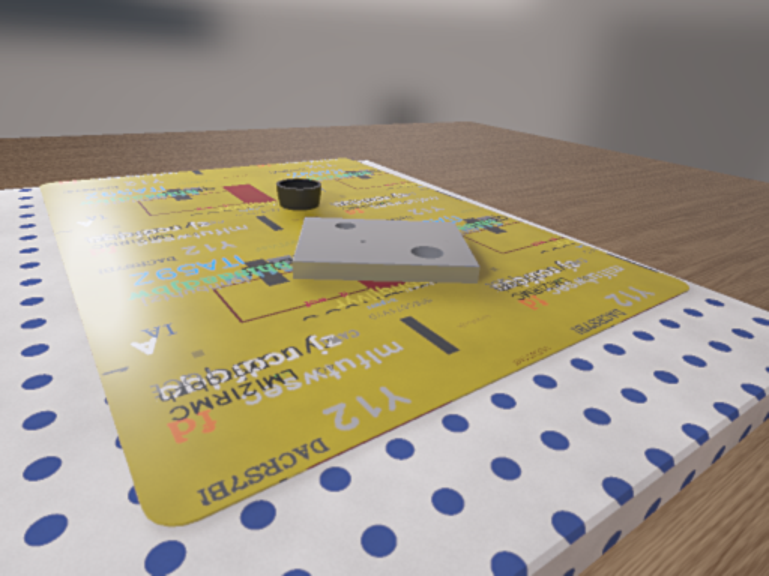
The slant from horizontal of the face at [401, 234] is 0°.
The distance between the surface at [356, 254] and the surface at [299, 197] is 133 millimetres.
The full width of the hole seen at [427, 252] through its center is 22 millimetres.
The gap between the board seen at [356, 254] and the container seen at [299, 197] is 52 millimetres.
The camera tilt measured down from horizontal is 26°.
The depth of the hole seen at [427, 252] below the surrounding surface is 6 millimetres.
